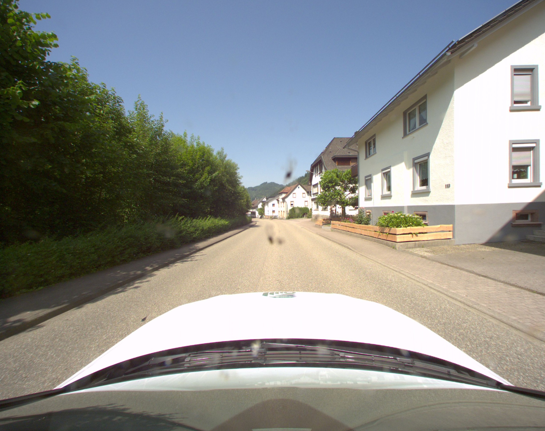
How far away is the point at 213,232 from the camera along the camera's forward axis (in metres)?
17.3

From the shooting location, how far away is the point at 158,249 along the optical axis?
9271 mm

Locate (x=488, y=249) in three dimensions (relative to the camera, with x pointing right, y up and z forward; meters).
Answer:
(7.37, -1.21, 7.09)

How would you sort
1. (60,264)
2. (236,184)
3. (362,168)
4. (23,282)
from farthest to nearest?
1. (236,184)
2. (362,168)
3. (60,264)
4. (23,282)

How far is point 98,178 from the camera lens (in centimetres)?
832

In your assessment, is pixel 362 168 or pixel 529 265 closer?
pixel 529 265

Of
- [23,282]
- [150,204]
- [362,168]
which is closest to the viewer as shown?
[23,282]

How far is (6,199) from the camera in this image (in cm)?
720

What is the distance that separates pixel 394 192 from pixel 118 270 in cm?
1349

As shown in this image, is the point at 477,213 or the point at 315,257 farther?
the point at 477,213

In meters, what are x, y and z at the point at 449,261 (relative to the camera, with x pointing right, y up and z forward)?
(5.08, -1.37, 5.97)

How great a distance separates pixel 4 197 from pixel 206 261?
596 cm

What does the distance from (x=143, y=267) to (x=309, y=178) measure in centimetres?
3210

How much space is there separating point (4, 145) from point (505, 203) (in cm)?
1620

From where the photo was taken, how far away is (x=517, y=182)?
8.26 metres

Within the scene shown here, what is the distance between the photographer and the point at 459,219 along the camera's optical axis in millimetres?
8123

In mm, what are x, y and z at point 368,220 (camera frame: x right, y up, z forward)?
(7172, -469, 15816)

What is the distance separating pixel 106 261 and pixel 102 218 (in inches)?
157

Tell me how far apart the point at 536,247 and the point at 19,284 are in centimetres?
1431

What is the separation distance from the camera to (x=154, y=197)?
14477 mm

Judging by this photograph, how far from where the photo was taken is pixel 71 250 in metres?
5.32

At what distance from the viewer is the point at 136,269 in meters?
6.20

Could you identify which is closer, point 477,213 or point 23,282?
point 23,282
